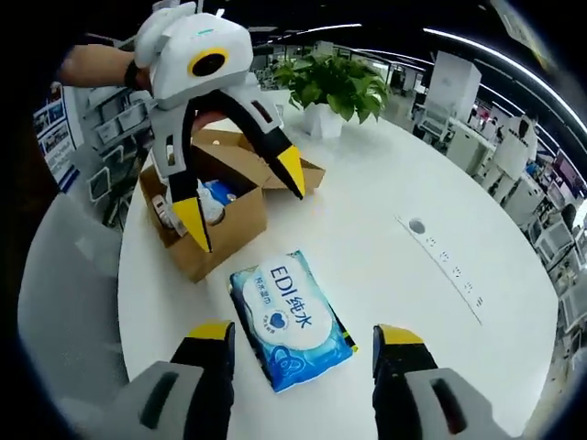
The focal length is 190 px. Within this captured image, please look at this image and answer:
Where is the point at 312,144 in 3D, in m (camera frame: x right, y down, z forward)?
(0.027, -0.289, 0.559)

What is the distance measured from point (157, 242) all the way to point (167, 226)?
3.9cm

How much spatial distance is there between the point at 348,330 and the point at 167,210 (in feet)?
1.092

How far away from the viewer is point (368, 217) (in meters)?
0.362

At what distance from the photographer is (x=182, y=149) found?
0.117 metres

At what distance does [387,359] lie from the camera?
0.213ft

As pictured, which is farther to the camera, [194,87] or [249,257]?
[249,257]

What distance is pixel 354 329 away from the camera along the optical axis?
229 mm

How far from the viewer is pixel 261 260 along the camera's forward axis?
29.0cm

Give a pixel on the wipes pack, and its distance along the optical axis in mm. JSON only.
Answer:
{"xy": [291, 318], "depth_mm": 173}

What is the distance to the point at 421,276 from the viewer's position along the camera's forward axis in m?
0.283

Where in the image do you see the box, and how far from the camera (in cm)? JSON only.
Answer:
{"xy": [217, 228], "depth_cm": 23.7}

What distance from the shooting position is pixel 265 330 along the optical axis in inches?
6.44

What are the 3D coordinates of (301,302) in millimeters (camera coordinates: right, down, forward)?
(-2, 66, 185)

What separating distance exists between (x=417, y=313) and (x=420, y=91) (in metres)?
6.060

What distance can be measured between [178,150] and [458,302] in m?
0.432

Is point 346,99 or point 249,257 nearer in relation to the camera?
point 249,257

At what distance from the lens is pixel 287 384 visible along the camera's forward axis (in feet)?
0.494
